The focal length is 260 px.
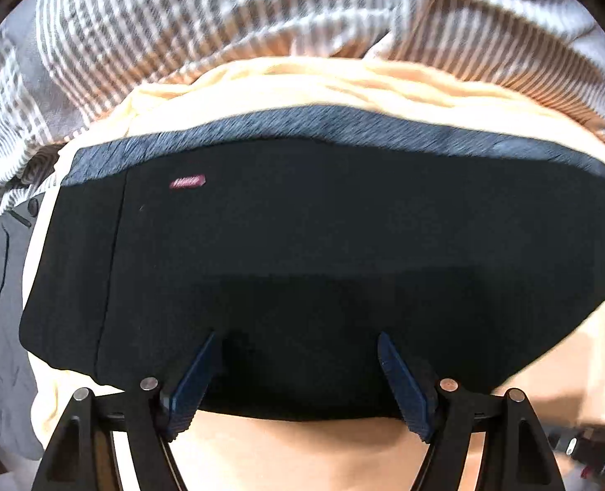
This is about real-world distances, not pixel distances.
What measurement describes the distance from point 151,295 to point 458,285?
18.4 cm

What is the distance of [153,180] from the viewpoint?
6.12 inches

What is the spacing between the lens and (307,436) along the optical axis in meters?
0.115

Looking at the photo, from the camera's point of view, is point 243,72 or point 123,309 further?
point 243,72

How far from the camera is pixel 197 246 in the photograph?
14.1cm

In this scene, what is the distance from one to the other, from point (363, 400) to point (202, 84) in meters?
0.277

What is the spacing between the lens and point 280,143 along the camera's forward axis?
161 millimetres

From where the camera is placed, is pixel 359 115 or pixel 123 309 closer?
pixel 123 309

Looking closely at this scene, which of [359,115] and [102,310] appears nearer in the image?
[102,310]

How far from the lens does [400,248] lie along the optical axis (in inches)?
5.53

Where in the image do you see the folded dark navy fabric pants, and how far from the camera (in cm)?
(315,247), 13.9 cm

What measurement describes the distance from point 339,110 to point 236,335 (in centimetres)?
15.7

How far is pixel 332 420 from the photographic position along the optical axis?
11.7 centimetres

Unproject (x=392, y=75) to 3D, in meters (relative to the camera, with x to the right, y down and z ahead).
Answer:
(0.085, -0.162, 0.193)

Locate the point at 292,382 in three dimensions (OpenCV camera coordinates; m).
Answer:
(-0.005, 0.068, 0.115)

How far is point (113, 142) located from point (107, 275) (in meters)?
0.114

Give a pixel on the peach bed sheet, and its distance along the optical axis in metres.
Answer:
[295, 458], 0.112 metres

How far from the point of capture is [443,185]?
15.9cm

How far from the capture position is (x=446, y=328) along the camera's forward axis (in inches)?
4.86
